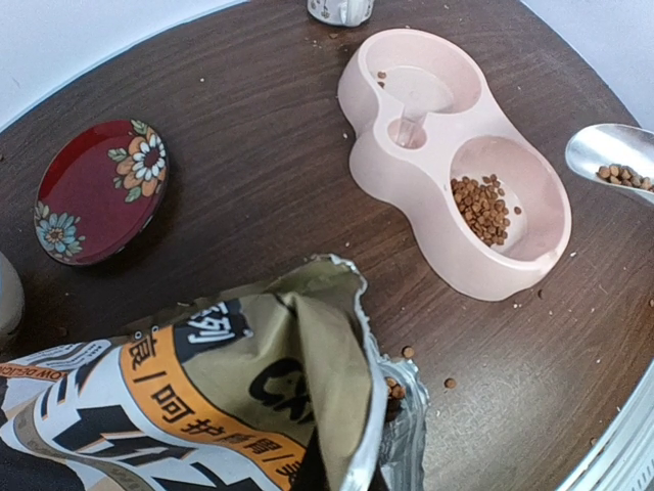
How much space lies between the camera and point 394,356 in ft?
0.873

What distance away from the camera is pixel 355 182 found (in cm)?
31.0

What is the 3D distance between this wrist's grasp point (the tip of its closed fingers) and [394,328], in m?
0.186

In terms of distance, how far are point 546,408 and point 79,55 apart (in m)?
0.693

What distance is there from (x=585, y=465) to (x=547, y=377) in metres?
0.118

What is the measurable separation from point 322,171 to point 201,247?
0.419 feet

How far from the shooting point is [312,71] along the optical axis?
1.149 ft

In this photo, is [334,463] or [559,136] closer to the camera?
[334,463]

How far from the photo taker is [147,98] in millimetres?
323

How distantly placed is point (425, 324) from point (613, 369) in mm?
238

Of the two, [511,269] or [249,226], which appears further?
[249,226]

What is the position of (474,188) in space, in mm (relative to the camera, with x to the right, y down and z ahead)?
(136, -66, 314)

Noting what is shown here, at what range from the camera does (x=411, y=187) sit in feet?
0.910

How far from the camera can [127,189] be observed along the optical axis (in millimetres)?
280

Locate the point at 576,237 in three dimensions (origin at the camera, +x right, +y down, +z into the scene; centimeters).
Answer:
(26.9, -2.0, 31.9)

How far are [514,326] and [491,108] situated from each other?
8.25 inches

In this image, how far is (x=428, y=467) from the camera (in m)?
0.240

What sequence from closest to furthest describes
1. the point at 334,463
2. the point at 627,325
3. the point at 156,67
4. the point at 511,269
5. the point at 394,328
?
the point at 334,463 < the point at 511,269 < the point at 394,328 < the point at 627,325 < the point at 156,67

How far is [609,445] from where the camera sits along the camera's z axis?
0.251m

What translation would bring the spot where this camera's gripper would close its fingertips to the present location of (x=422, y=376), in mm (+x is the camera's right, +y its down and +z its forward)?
(70, 45, 169)

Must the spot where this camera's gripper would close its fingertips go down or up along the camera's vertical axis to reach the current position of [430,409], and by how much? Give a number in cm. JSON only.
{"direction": "down", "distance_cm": 7.3}

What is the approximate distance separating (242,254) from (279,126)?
136mm

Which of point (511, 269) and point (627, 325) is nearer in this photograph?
point (511, 269)

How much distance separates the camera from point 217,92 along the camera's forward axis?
1.086 feet

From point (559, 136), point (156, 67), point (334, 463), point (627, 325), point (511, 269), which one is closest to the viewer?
point (334, 463)

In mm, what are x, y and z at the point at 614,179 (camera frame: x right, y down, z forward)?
(185, -51, 172)

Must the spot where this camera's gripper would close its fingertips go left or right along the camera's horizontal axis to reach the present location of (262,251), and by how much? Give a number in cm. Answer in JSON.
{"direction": "left", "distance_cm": 6.2}
